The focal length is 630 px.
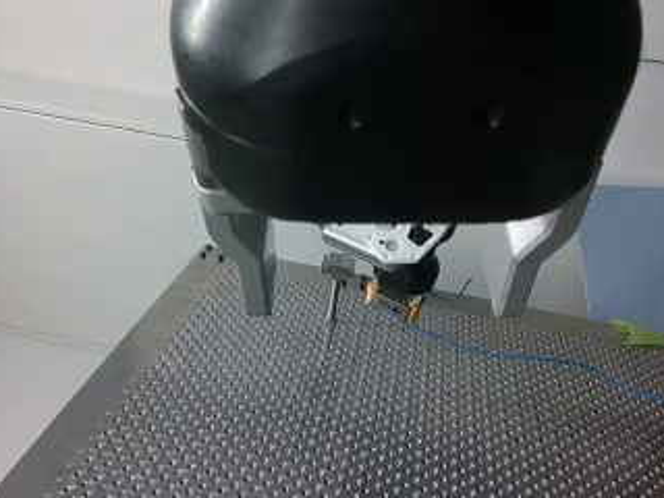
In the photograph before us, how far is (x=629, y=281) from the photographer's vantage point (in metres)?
1.193

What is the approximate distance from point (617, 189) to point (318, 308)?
2.766ft

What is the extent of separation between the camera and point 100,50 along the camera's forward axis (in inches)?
66.33

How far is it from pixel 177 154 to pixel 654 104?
3.650 ft

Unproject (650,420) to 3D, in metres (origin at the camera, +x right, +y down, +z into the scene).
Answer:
(0.414, 0.222, 0.812)

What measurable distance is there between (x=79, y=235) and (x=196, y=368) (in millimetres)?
1020

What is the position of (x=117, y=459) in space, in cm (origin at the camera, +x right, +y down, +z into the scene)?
(-21.9, 21.5, 64.0)

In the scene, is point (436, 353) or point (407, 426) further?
point (436, 353)

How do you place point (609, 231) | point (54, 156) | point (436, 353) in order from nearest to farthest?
point (436, 353) → point (609, 231) → point (54, 156)

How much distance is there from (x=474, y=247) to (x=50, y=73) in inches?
48.07

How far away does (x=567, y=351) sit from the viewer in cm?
93.2

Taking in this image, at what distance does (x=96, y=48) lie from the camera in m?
1.685

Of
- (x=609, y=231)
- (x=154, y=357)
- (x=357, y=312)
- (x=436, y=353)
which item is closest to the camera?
(x=154, y=357)

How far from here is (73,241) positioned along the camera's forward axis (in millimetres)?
1675

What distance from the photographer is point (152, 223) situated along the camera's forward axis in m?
1.596

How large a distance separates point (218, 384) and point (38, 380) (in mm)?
1161

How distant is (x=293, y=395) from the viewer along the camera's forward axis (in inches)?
30.10

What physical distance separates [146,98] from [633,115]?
3.986 ft

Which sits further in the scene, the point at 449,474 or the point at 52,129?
the point at 52,129

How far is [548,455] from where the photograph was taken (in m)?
0.728

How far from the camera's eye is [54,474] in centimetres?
61.3

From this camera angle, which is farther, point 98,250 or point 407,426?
point 98,250

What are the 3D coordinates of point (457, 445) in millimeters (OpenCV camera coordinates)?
(145, 227, 723)
